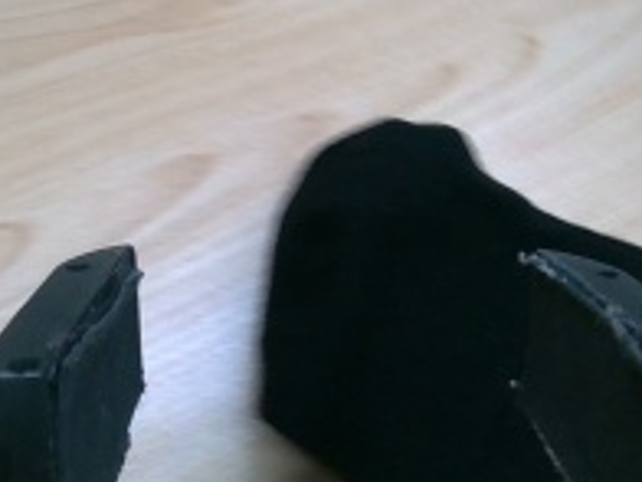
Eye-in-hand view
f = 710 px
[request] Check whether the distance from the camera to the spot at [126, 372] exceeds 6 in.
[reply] no
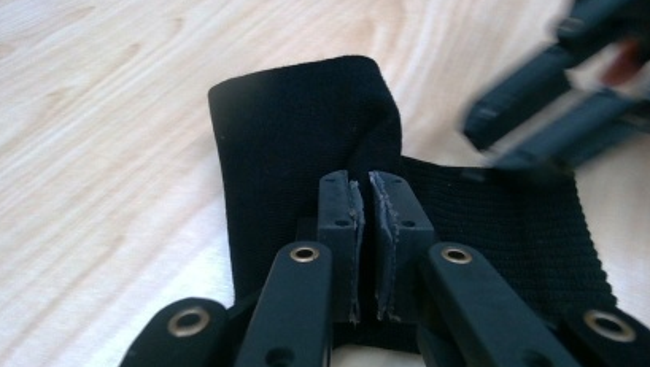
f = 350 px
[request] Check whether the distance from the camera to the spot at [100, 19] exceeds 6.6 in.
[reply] yes
